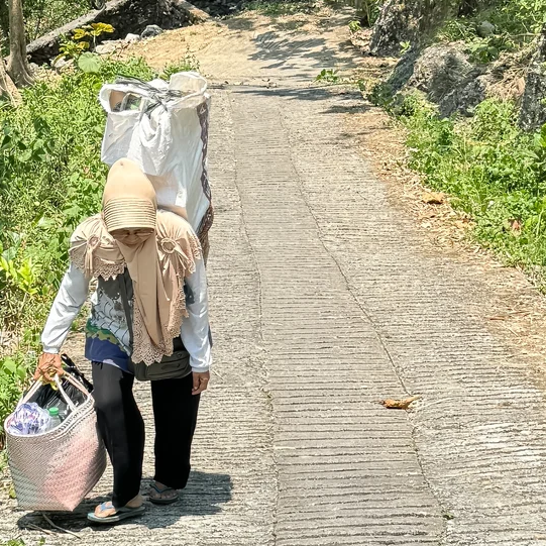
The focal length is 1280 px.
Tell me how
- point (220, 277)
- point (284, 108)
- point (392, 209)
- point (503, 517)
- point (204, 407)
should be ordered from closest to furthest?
point (503, 517) < point (204, 407) < point (220, 277) < point (392, 209) < point (284, 108)

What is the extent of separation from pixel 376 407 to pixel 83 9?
22.4 meters

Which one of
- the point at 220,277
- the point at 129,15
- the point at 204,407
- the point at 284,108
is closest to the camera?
the point at 204,407

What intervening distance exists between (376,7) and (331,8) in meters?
0.96

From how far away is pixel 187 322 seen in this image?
209 inches

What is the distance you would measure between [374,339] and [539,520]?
2.87 metres

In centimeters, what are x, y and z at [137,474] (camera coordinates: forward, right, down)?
(548, -56, 84)

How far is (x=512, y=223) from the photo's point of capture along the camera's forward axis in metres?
10.7

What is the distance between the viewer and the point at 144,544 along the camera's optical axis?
5.32 metres

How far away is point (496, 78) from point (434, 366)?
617cm

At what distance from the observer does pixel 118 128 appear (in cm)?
506

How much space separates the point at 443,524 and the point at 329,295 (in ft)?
12.9

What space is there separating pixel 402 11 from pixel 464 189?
7278 millimetres

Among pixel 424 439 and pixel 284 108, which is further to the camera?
pixel 284 108

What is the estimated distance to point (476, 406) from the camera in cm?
722

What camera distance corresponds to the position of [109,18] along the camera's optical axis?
23.4 m

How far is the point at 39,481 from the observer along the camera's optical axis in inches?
210

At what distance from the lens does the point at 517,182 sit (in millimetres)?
11122

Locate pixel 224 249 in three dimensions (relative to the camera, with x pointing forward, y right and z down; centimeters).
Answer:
(1074, -40, -20)

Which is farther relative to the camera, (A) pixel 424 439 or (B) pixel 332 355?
(B) pixel 332 355

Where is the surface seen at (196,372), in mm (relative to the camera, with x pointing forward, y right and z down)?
(5363, -314, 408)

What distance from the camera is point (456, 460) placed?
642cm

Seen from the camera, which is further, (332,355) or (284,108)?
(284,108)
